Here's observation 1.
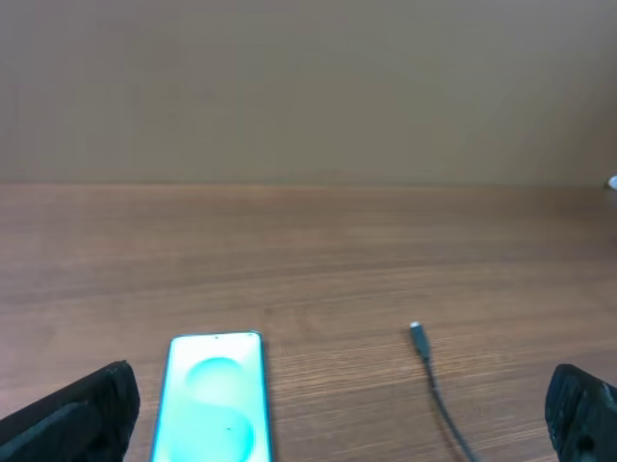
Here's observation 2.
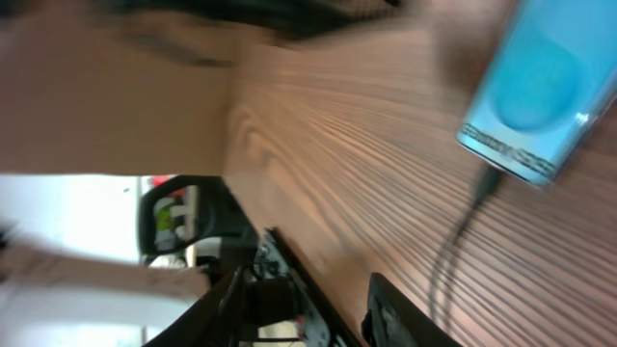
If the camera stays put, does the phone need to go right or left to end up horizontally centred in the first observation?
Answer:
Right
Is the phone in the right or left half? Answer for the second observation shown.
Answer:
Right
